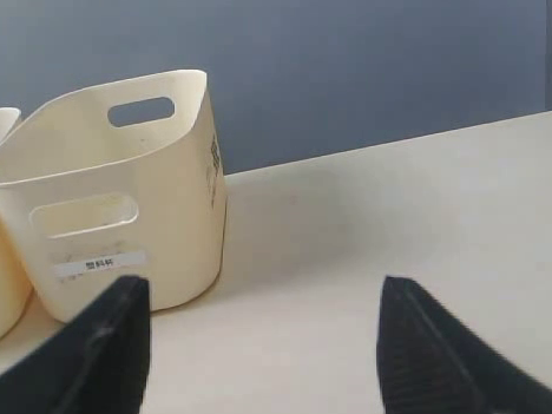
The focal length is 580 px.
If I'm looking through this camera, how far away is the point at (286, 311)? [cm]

46.8 cm

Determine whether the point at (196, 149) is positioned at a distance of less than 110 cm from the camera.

Yes

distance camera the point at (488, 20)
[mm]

919 mm

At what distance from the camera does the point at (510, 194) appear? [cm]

55.2 cm

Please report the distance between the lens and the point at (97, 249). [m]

0.462 m

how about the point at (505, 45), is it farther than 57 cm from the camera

Yes

